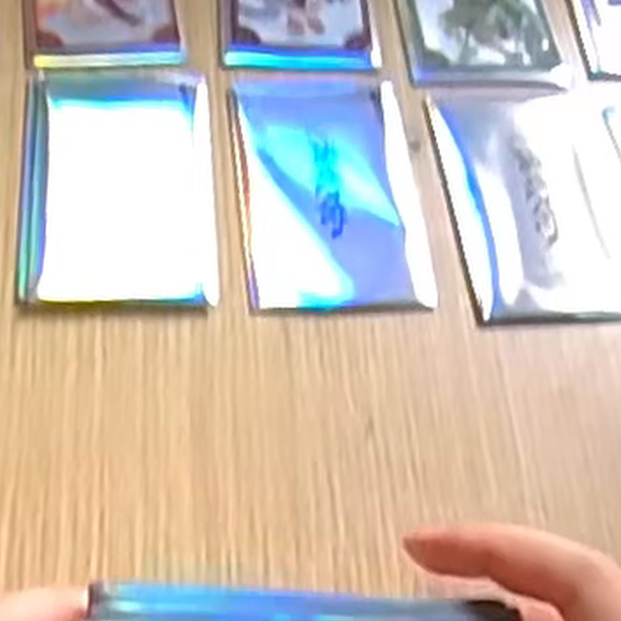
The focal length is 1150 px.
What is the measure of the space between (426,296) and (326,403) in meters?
0.05

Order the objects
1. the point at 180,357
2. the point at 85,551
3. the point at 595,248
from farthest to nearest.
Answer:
the point at 595,248
the point at 180,357
the point at 85,551

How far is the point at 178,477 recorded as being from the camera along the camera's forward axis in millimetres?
337

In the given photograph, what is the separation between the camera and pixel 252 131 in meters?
0.40

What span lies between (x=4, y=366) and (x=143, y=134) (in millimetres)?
99

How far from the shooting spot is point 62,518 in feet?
1.07

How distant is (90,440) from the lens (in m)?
0.34

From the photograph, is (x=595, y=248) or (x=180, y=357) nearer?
(x=180, y=357)

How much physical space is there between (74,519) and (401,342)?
11.6cm

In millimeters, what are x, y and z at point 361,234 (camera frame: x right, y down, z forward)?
(17, -26, 389)

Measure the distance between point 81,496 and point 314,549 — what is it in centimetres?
6.7

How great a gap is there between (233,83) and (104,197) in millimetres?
69

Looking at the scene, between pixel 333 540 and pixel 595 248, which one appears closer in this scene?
pixel 333 540

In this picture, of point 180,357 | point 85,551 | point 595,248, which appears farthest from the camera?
point 595,248

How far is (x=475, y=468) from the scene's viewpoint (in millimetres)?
351

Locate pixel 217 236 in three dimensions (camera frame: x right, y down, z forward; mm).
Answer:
(-31, -24, 377)

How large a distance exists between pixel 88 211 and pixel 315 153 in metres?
0.08

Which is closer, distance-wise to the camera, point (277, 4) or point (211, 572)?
point (211, 572)

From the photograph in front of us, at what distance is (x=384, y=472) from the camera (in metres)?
0.35

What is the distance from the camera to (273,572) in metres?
0.33

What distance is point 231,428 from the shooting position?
34.6 cm

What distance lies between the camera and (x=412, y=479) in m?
0.35

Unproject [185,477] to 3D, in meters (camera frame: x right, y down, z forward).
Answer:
(-0.036, 0.048, 0.337)
